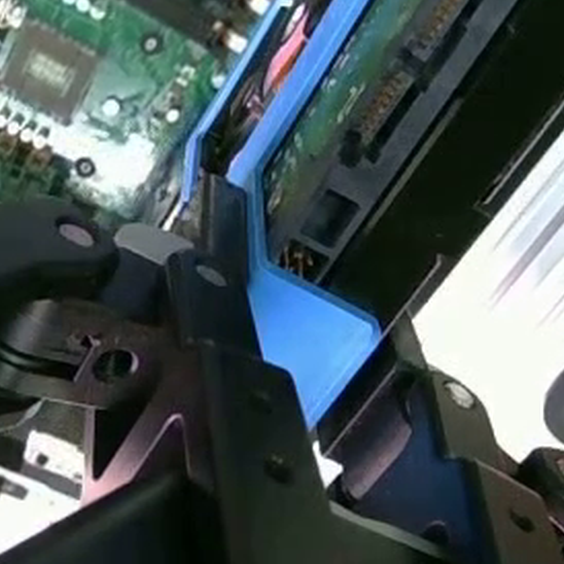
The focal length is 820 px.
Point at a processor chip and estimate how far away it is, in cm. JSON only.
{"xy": [50, 71], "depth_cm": 40.8}
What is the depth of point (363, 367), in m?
0.14
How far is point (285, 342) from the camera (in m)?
0.13
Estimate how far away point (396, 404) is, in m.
0.13
